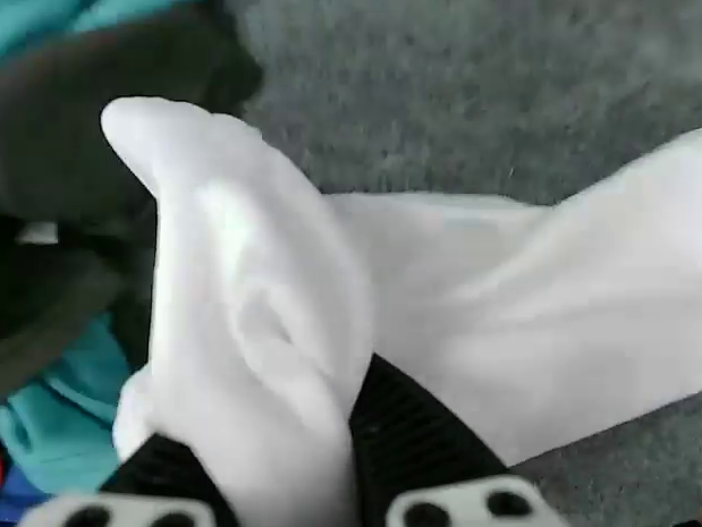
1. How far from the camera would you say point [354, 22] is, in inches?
8.9 inches
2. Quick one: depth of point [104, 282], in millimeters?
210 millimeters
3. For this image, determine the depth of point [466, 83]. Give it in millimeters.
231 millimeters
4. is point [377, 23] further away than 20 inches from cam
no
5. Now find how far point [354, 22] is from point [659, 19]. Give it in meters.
0.133 meters
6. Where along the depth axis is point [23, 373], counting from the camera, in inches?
7.4 inches
